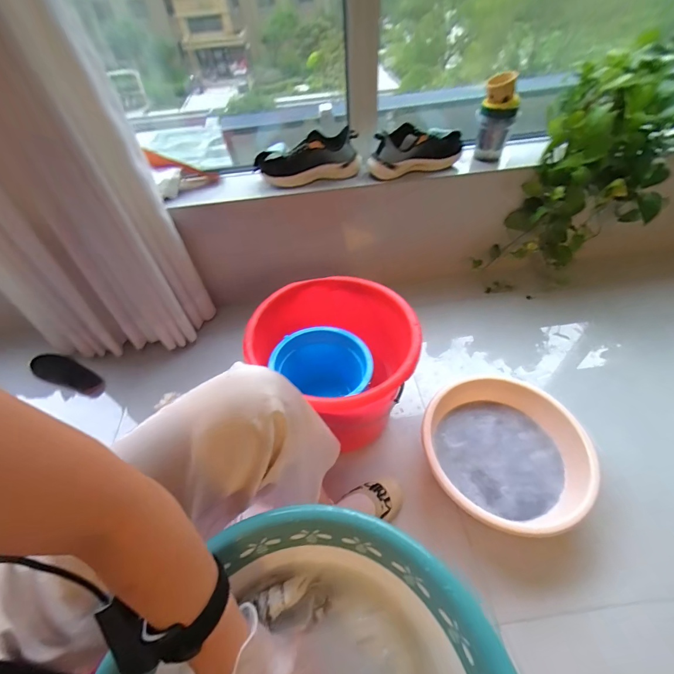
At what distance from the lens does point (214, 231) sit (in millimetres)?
1085

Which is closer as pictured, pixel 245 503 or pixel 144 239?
pixel 245 503

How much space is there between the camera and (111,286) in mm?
916

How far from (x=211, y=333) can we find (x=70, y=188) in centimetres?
49.1

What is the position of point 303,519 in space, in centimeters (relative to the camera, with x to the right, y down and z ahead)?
(-3.7, 20.0, 37.1)

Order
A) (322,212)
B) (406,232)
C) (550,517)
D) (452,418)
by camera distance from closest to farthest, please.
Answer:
(550,517), (452,418), (322,212), (406,232)

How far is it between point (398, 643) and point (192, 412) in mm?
338

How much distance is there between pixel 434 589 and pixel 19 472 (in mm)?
352

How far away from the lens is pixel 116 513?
22.4 centimetres

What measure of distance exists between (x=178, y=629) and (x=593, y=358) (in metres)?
1.905

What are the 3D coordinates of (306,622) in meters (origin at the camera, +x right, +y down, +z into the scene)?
(-0.034, 0.318, 0.378)

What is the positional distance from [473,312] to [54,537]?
1.541 metres

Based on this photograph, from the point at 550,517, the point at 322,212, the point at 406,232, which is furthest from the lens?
the point at 406,232

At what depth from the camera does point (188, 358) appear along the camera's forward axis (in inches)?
41.38

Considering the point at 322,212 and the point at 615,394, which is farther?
the point at 615,394

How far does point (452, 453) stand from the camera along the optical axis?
29.41 inches

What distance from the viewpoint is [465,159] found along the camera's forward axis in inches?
39.28

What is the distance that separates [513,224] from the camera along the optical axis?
1046mm

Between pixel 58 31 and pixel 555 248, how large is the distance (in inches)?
50.35

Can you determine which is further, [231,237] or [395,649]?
[231,237]

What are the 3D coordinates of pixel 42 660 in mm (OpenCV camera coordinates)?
(-277, 305, 319)

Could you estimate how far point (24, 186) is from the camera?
2.345 feet

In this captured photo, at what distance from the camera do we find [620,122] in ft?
2.744
